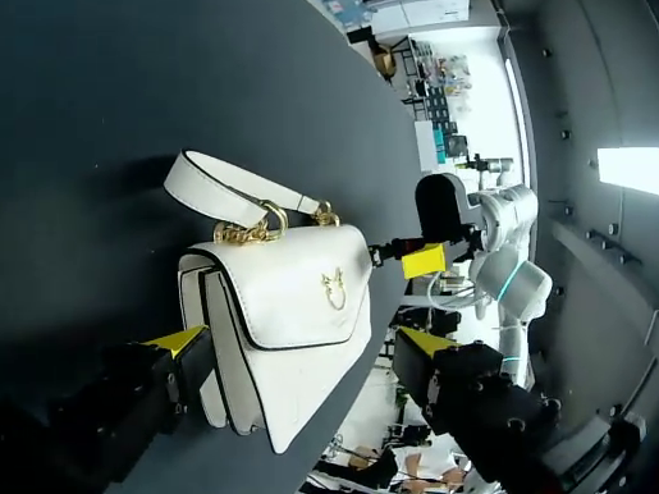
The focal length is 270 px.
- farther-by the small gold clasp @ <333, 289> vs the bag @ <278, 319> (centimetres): 6.3
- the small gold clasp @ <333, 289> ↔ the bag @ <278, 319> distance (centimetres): 7.1
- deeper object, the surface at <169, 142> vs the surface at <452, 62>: surface at <452, 62>
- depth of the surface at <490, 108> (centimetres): 415.8
